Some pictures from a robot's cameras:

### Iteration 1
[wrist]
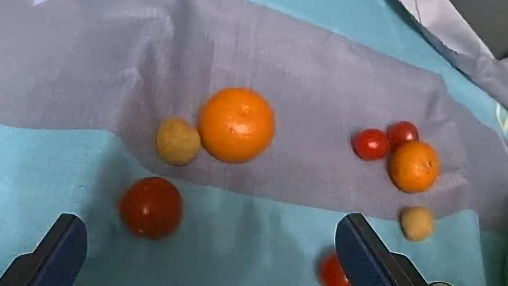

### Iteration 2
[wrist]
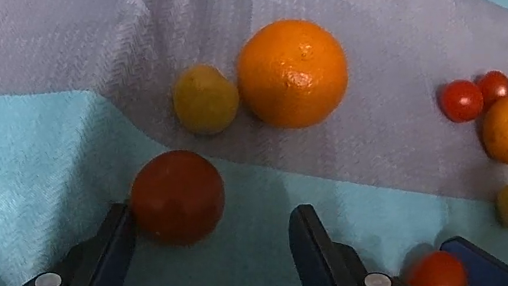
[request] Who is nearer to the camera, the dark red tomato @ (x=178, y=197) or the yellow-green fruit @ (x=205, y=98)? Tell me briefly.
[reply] the dark red tomato
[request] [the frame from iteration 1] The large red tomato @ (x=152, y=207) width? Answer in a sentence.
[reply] It's about 3.2 cm across.
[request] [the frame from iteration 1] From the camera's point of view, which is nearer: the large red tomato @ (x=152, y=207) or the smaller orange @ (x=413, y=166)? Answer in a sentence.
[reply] It looks like the large red tomato is nearer.
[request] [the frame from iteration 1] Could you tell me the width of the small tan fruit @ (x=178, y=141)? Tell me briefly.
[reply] 2.7 cm or so.
